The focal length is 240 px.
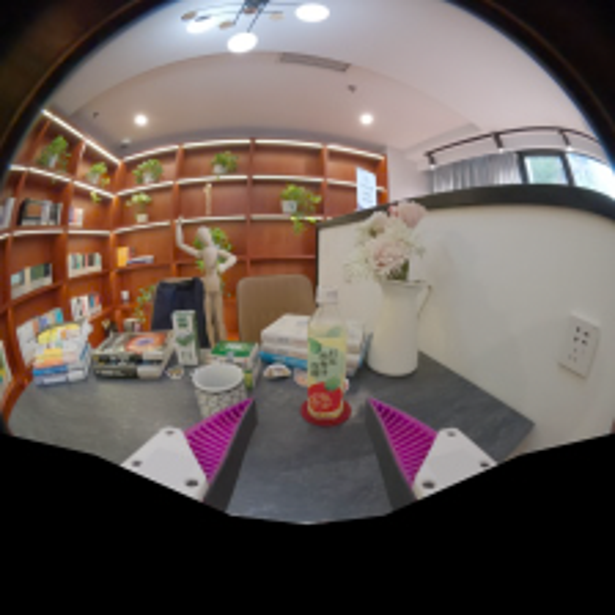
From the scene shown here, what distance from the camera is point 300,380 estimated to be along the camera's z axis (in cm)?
49.0

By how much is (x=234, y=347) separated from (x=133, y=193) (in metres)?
2.722

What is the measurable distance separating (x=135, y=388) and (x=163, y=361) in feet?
0.350

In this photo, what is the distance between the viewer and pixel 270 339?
55.0cm

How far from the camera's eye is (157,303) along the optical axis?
104.1 cm

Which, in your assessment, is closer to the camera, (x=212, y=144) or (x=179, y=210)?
(x=212, y=144)

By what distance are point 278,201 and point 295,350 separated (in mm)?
2258

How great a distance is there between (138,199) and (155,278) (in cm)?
95.7

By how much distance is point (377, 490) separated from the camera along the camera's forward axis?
216 millimetres

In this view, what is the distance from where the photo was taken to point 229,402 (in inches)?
11.82

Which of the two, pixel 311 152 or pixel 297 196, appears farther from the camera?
pixel 311 152

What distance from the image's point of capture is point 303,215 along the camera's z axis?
91.30 inches

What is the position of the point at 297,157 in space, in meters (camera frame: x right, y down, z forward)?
(-0.128, -1.684, 2.351)

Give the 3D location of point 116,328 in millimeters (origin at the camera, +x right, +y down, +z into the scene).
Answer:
(-2381, 272, 2230)

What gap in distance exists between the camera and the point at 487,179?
170.1 centimetres

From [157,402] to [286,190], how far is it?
7.284 feet

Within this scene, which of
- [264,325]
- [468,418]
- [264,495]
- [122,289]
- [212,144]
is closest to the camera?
[264,495]

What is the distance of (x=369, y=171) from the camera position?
100.99 inches

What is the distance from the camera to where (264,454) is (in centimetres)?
28.6

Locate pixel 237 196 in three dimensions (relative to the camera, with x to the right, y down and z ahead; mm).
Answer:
(-764, -1171, 2292)

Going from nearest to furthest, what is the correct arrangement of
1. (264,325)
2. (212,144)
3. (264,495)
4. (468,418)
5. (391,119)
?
1. (264,495)
2. (468,418)
3. (264,325)
4. (391,119)
5. (212,144)

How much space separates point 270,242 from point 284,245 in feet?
0.496

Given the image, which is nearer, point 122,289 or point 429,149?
point 429,149
